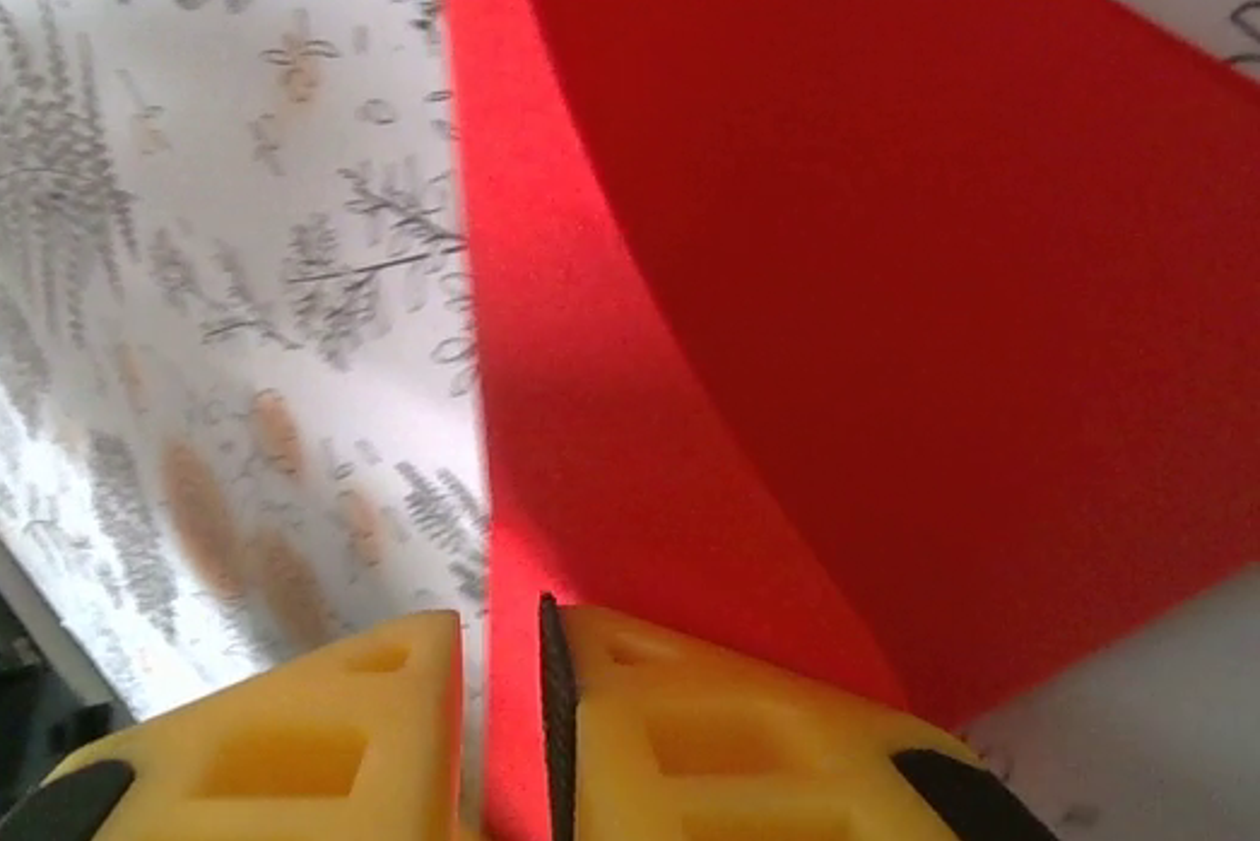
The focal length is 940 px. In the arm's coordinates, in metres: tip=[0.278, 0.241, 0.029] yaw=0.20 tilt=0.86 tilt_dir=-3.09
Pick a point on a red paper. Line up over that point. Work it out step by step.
Red paper: at (866, 237)
Going straight down, the gripper lands at: (652, 559)
Gap right in the picture: about 0.030 m
Gap up in the picture: about 0.047 m
Picture right, in the arm's axes = (cos(yaw), sin(yaw)) = (cos(0.20), sin(0.20)) = (0.980, 0.199)
Picture up, in the arm's axes = (-sin(yaw), cos(yaw)) = (-0.199, 0.980)
Move = gap right * picture right + gap up * picture up = 0.030 * (0.980, 0.199) + 0.047 * (-0.199, 0.980) = (0.020, 0.052) m
Goal = tip + move = (0.278, 0.241) + (0.020, 0.052) = (0.298, 0.293) m
Length of the move = sqrt(0.020^2 + 0.052^2) = 0.056 m
Lined up before the move (within 0.02 m)? 0.056 >= 0.02, so no
